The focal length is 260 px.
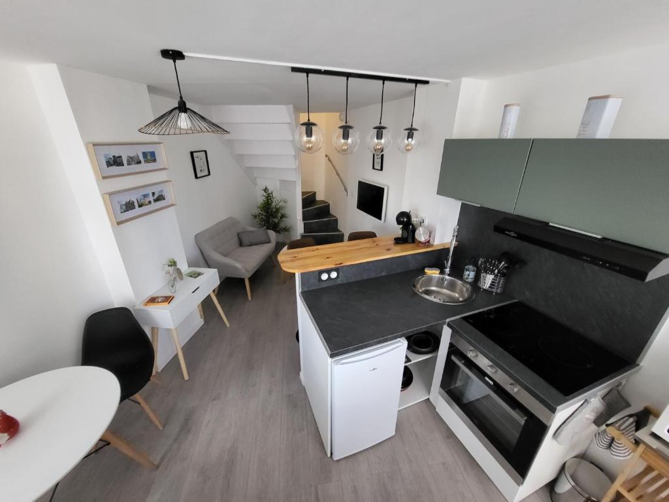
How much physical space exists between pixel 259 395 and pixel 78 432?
3.98 ft

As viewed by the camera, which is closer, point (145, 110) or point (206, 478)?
point (206, 478)

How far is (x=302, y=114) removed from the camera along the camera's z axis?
4.50 meters

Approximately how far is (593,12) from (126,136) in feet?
8.90

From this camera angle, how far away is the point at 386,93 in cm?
254

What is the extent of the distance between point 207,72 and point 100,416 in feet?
6.66

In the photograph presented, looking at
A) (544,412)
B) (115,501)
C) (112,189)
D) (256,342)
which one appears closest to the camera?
(544,412)

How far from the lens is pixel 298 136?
182 cm

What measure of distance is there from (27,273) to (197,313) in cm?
158

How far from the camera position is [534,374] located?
4.25 feet

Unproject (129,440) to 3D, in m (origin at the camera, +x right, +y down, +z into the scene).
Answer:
(-1.47, 1.35, 1.85)

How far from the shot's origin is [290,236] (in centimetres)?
538

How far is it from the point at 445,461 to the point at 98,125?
3266 millimetres

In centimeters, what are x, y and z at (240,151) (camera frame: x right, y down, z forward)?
(-155, -162, 425)

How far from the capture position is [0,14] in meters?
0.85

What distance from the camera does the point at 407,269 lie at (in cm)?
230

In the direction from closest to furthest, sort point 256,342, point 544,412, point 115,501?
point 544,412, point 115,501, point 256,342

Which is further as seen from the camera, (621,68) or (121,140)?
(121,140)

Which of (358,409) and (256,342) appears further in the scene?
(256,342)

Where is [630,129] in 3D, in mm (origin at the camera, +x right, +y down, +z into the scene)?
(1403, -577, 1230)

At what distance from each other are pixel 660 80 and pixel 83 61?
2.90 metres

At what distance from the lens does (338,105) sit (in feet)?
11.2

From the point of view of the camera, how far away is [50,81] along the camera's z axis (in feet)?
5.07
